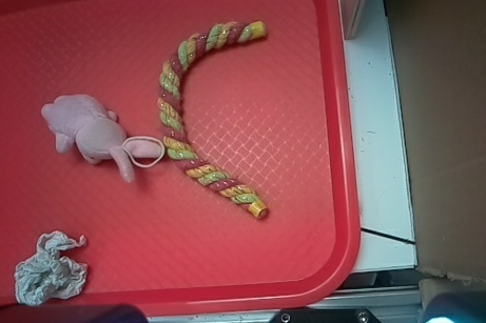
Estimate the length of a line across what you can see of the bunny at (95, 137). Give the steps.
Actual size: about 4.6 cm
Endpoints: (83, 157), (113, 111)
Size in pixels = sqrt((113 - 83)^2 + (157 - 111)^2) = 55 px
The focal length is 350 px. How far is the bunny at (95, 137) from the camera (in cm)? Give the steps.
Depth = focal length * actual size / size in pixels = 350 * 4.6 / 55 = 29.3 cm
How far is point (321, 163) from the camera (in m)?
0.292
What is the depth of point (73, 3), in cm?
30.2
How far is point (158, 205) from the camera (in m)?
0.289
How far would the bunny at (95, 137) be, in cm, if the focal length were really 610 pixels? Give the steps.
Depth = focal length * actual size / size in pixels = 610 * 4.6 / 55 = 51.0 cm
